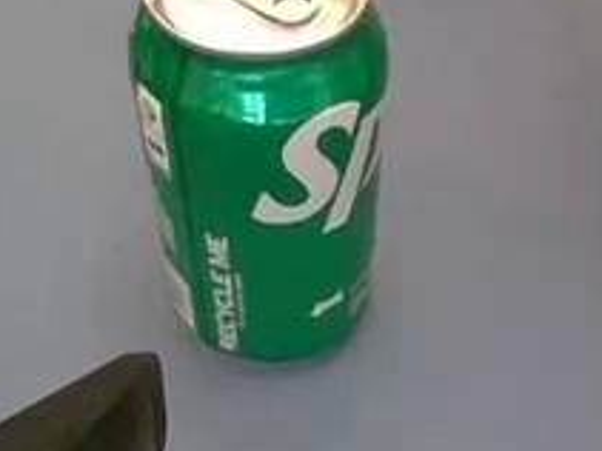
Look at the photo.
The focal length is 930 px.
Input: Estimate how far from the lens the surface at (243, 72) is.
Output: 216 millimeters
Input: Estimate how far from the lens the surface at (412, 375) is.
Output: 296 millimeters
Input: Estimate how far from the lens the surface at (49, 241) is.
Output: 337 millimeters
Input: Estimate how far from the lens the surface at (412, 38) is.
Output: 410 millimeters
Input: Estimate how far from the lens the surface at (263, 278) is.
Output: 260 millimeters
